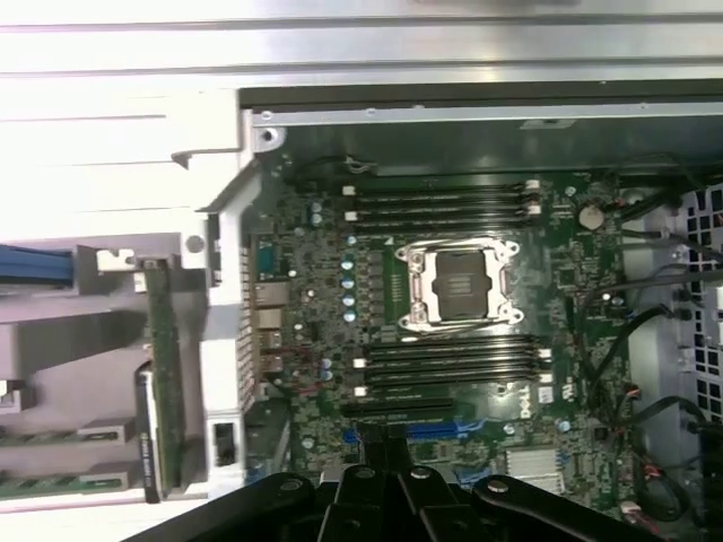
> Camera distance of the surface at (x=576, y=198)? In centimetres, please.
Close to 37.1 cm.
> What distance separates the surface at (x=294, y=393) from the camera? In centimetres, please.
About 35.7 cm.
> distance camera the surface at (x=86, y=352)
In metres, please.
0.302 m.
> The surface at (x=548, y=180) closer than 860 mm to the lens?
yes
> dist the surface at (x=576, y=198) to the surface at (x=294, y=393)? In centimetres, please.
Straight line: 28.4 cm.
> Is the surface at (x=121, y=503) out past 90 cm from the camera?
no
